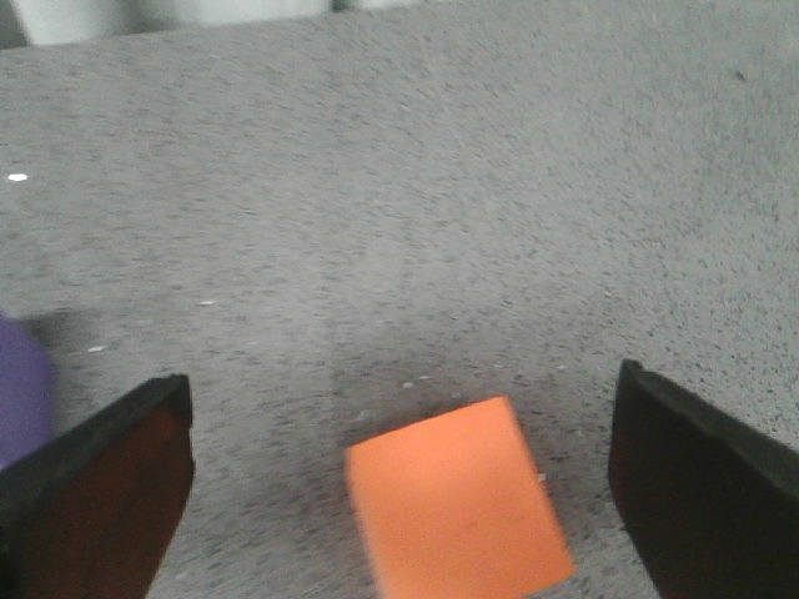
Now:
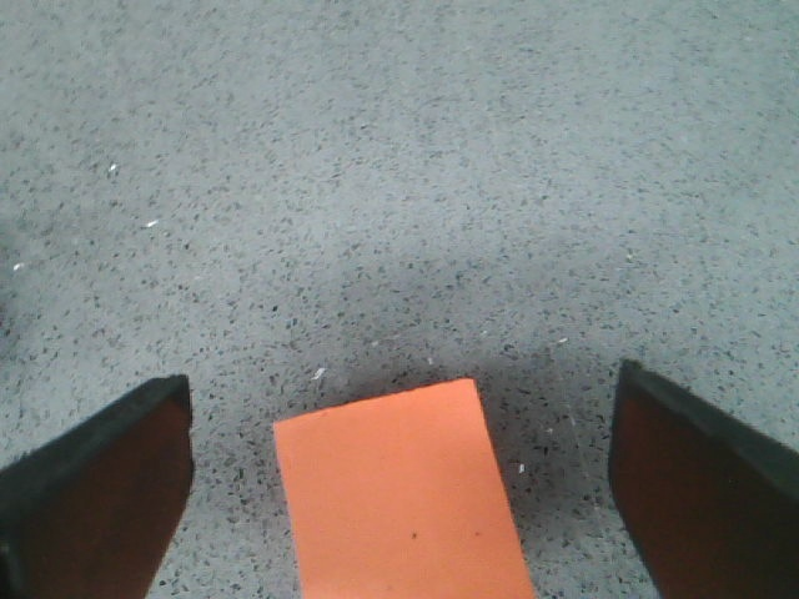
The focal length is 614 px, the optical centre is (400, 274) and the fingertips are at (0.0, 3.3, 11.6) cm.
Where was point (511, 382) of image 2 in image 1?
[524, 405]
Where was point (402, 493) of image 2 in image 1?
[459, 491]
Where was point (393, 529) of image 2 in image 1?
[454, 521]
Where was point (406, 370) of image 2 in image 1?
[436, 404]
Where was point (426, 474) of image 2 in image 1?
[476, 474]
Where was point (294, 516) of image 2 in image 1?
[368, 519]
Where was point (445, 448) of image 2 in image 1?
[489, 451]
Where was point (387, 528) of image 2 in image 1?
[448, 520]
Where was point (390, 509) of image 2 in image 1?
[450, 504]
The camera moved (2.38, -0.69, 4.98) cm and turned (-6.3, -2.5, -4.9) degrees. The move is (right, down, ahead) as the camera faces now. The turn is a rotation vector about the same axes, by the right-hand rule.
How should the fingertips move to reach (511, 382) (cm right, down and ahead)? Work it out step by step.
Same point in image 1: (524, 405)
Lens distortion: small
Corrected for the turn = (524, 405) rotated by (6.3, 2.5, 4.9) degrees = (541, 348)
Disparity in y = 348 − 382 = -34 px
Pixels from centre = 348 − 274 = 74 px
Depth = (focal length × move down − pixels from centre × move ahead) / disparity = (614 × (-0.69) − 74 × 4.98) / (-34) = (-423.66 − 368.52) / (-34) = -792.18 / (-34) = 23.3 cm
Right of the camera = (x − centre x) × depth / focal length = (511 − 400) × 23.3 / 614 = 4.2 cm
Down from the camera = (y − centre y) × depth / focal length = (382 − 274) × 23.3 / 614 = 4.1 cm
From the fingertips = (right, down, depth) − fingertips = (4.2, 4.1, 23.3) − (0.0, 3.3, 11.6) = (4.2, 0.8, 11.7) cm
Between the fingers? no
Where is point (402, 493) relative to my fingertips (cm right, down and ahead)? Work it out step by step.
Same point in image 1: (459, 491)
Lens distortion: small
Corrected for the turn = (459, 491) rotated by (6.3, 2.5, 4.9) degrees = (468, 424)
Disparity in y = 424 − 493 = -69 px
Pixels from centre = 424 − 274 = 150 px
Depth = (focal length × move down − pixels from centre × move ahead) / disparity = (614 × (-0.69) − 150 × 4.98) / (-69) = (-423.66 − 747) / (-69) = -1170.66 / (-69) = 17.0 cm
Right of the camera = (x − centre x) × depth / focal length = (402 − 400) × 17.0 / 614 = 0.1 cm
Down from the camera = (y − centre y) × depth / focal length = (493 − 274) × 17.0 / 614 = 6.1 cm
From the fingertips = (right, down, depth) − fingertips = (0.1, 6.1, 17.0) − (0.0, 3.3, 11.6) = (0.1, 2.8, 5.4) cm
Between the fingers? no
